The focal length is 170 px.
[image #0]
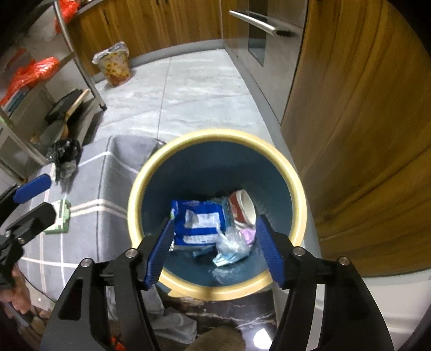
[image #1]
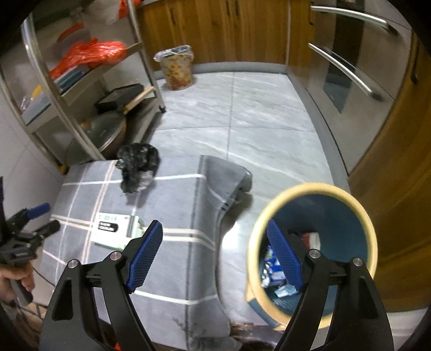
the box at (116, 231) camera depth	28 cm
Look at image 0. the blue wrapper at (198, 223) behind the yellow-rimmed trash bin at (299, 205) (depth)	14 cm
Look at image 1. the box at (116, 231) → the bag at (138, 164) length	14 cm
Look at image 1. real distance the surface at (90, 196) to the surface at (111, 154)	22 cm
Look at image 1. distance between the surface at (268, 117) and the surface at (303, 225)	60 cm
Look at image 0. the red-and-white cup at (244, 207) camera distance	40 cm
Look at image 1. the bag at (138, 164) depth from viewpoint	29 cm
